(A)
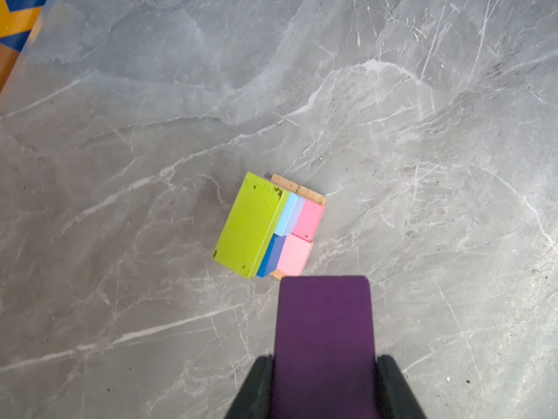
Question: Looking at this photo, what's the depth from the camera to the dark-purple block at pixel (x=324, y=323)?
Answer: ~0.097 m

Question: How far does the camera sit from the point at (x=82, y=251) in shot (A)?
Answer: ~0.347 m

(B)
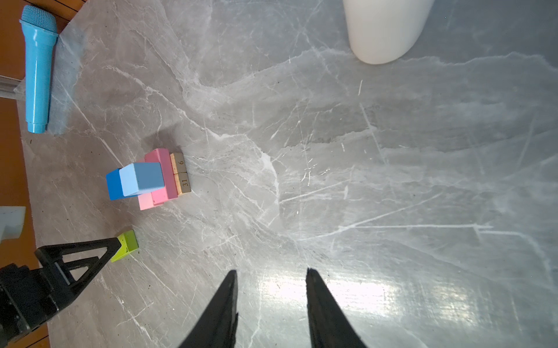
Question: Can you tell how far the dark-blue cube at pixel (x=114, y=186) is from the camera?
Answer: ~0.226 m

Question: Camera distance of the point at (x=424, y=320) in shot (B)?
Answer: ~0.151 m

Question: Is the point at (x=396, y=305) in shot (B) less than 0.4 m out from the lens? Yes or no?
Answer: yes

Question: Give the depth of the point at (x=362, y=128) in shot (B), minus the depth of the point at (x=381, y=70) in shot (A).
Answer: -0.105 m

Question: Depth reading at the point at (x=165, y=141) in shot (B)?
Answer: ~0.274 m

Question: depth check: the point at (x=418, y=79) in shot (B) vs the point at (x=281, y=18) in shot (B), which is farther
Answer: the point at (x=281, y=18) in shot (B)

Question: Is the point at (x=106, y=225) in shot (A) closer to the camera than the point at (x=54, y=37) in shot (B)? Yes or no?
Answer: yes

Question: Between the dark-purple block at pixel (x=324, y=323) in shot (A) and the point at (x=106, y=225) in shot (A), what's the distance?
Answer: ~0.301 m

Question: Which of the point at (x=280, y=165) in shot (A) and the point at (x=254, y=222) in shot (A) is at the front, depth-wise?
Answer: the point at (x=254, y=222) in shot (A)

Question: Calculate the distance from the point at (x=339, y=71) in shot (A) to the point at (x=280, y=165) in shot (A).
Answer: ~0.095 m

